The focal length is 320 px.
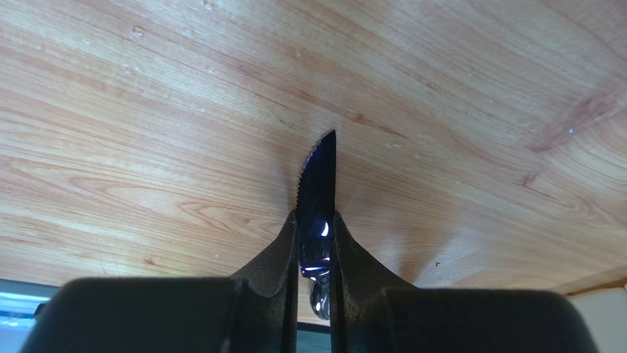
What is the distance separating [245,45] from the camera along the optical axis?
8.2 centimetres

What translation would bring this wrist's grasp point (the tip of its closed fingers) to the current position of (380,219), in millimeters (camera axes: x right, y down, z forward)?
(31, 0, 3)

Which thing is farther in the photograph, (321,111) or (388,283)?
(321,111)

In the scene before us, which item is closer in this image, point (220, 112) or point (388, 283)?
point (388, 283)

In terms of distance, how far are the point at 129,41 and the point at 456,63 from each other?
0.086m

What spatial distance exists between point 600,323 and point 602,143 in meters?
0.186

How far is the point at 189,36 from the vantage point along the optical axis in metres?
0.080

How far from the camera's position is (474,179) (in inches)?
4.95

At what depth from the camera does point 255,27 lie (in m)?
0.078

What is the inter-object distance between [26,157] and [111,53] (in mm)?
70

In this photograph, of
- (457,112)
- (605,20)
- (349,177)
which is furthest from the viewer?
(349,177)

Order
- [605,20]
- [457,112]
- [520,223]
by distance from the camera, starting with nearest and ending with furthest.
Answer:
[605,20]
[457,112]
[520,223]

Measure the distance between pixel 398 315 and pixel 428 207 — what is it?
0.119 m

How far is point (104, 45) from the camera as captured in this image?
3.22 inches

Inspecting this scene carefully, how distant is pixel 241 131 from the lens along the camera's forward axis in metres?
0.106

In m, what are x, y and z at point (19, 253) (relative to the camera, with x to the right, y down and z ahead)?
(-0.181, 0.045, 0.191)

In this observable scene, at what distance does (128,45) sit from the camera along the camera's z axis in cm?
8.2

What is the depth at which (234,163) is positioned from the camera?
12.0 centimetres

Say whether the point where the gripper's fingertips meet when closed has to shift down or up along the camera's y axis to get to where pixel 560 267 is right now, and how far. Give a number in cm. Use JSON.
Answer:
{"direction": "down", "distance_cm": 3.6}

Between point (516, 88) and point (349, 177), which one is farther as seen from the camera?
point (349, 177)

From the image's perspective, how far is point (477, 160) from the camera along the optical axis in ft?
0.382

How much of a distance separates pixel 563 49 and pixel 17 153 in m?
0.180

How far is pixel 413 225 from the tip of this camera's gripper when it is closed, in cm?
4.9

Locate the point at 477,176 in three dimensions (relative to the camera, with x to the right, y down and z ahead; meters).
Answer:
(0.062, -0.001, 0.124)

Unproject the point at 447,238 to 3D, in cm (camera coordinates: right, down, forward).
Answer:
(6.8, 3.1, 16.6)

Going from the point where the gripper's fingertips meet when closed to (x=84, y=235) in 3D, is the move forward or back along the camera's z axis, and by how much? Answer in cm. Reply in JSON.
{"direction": "forward", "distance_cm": 2.0}

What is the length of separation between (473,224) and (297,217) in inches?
3.43
